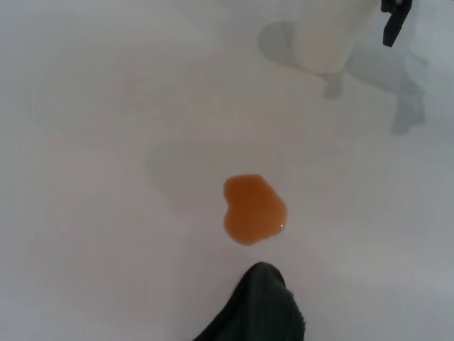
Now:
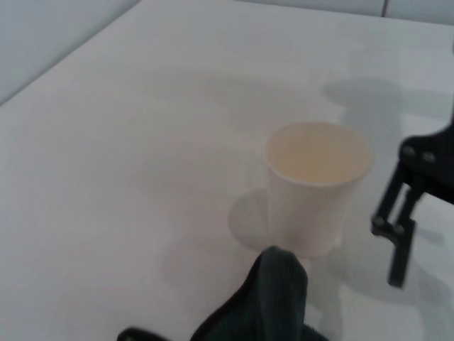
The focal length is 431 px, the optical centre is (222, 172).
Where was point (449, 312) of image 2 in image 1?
[418, 125]
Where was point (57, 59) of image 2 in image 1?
out of view
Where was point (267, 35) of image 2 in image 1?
out of view
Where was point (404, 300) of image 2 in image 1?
[386, 113]
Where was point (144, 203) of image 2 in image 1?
[187, 15]
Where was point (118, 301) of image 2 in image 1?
[165, 77]
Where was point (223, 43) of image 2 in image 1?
out of view
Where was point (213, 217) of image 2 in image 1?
[244, 35]
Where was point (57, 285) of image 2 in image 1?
[117, 58]
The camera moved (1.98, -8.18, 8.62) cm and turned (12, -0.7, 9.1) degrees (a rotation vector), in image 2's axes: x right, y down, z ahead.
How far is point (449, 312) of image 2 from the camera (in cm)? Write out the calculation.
Match in image 1: (418, 125)
Lens distortion: small
With the camera's turn undone = (418, 125) rotated by (-12, 0.7, -9.1) degrees = (420, 184)
Parallax in y = 184 - 312 = -128 px
Pixels from centre = 184 - 172 = 12 px
Depth = (focal length * move down - pixels from centre * move ahead) / parallax = (431 * (-8.18) - 12 * 8.62) / (-128) = (-3525.58 - 103.44) / (-128) = -3629.02 / (-128) = 28.4 cm
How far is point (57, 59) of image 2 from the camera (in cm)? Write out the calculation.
Match in image 1: out of view, so can't triangulate
Estimated depth ≈ 54.9 cm
